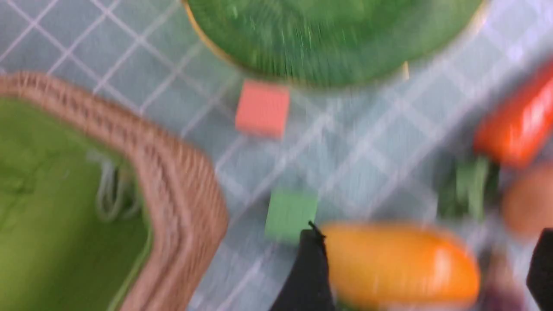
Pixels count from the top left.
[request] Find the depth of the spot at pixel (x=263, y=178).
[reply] 31.5 centimeters
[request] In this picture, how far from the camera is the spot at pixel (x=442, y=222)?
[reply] 30.7 centimeters
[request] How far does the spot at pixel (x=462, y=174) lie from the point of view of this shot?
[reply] 26.8 centimeters
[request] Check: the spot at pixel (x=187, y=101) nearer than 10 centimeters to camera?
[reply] No
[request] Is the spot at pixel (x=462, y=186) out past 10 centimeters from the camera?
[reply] Yes
